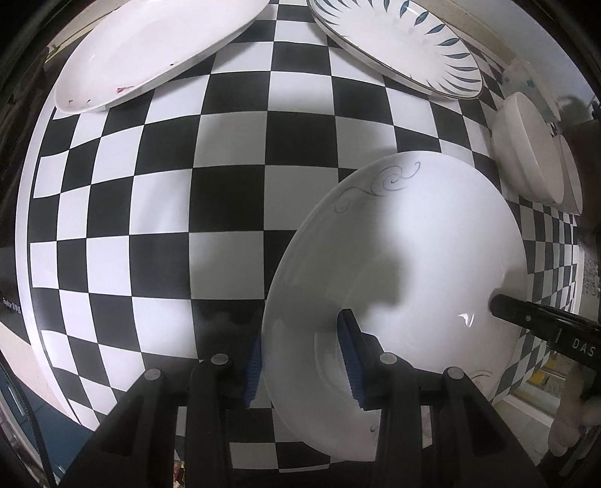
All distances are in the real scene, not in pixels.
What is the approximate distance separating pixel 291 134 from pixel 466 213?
120 millimetres

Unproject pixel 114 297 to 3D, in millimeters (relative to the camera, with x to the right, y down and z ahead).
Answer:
(-113, 27, 103)

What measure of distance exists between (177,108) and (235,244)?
3.81 inches

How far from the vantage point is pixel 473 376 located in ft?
0.425

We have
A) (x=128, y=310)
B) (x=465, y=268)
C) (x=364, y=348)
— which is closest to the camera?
(x=364, y=348)

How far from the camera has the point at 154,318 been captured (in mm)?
108

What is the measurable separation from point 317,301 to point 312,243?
0.093ft

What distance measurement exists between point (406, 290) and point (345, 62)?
0.539ft

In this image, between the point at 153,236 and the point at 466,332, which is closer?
the point at 153,236

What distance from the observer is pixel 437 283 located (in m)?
0.129

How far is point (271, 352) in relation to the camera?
0.305 feet

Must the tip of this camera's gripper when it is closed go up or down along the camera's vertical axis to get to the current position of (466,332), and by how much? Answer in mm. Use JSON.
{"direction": "down", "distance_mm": 23}

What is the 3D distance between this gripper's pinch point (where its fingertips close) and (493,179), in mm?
194

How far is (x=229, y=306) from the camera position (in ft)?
0.379

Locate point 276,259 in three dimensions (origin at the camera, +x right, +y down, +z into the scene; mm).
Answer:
(-13, 3, 119)

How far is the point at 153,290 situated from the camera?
10.8 centimetres

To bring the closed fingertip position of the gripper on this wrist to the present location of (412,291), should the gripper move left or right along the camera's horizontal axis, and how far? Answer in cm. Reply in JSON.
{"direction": "right", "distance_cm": 6.7}

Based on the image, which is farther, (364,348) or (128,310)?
(128,310)

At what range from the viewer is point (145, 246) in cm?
10.6

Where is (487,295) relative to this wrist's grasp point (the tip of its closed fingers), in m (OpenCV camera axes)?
(0.142, -0.003, 0.001)

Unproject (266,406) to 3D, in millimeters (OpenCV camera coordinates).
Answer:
(-23, 100, 126)

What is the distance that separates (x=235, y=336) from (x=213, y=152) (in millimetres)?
101

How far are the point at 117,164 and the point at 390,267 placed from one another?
178mm

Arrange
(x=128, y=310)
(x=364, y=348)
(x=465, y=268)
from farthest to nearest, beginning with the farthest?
(x=465, y=268), (x=128, y=310), (x=364, y=348)

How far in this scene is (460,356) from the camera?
130mm

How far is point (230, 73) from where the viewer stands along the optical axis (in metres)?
0.112
